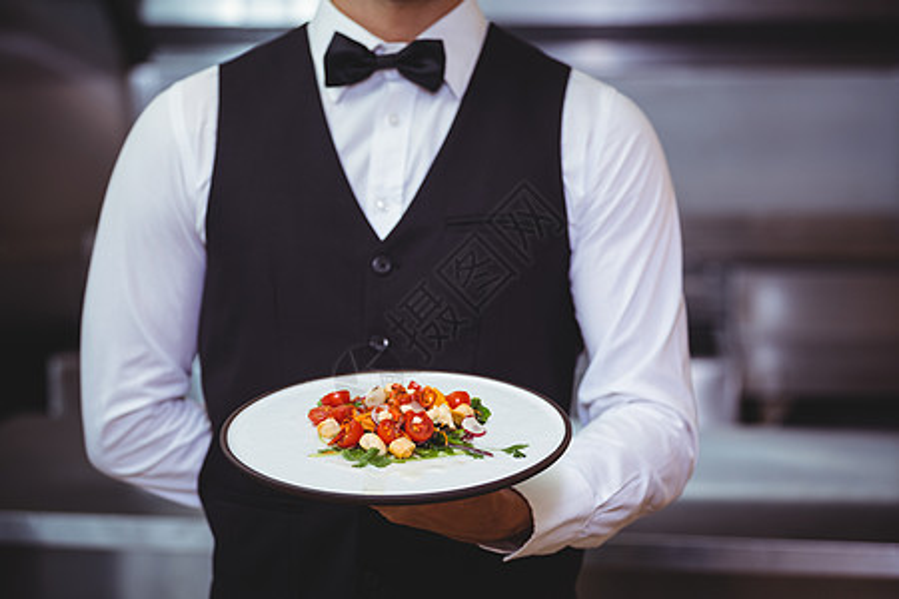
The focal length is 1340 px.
What size is the white plate along its longest edge? (Unit: inches) Round it.
Answer:
11 inches.
Say how far the black bow tie near [368, 62] is from the salad near [402, 424]. (Unit: inches) Round it.
Answer:
17 inches.
Of the white plate and the black bow tie, which sits deeper in the scene?
Answer:
The black bow tie.
How long is the black bow tie please? (Unit: inches) Round it.
Answer:
5 inches.
